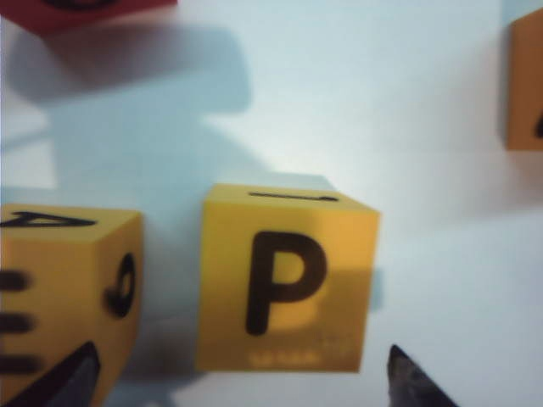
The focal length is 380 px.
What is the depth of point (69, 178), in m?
0.149
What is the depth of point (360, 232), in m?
0.108
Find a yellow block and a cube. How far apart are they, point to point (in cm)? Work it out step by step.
Yellow block: at (287, 253), depth ≈ 10.7 cm
Cube: at (524, 131), depth ≈ 15.1 cm
Difference in the image plane ≈ 10.3 cm
Depth difference = 15.1 − 10.7 = 4.4 cm
Straight-line distance = √(difference in the image plane² + depth difference²) = √(10.3² + 4.4²) = 11.2 cm
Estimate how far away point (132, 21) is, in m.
0.141
